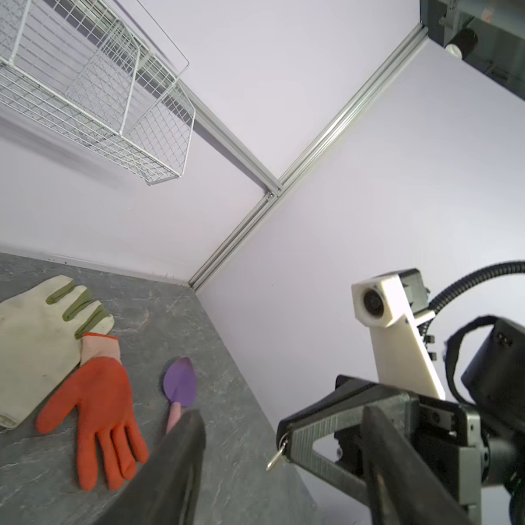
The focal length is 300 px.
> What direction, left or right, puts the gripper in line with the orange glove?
Left.
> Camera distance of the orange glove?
427 mm.
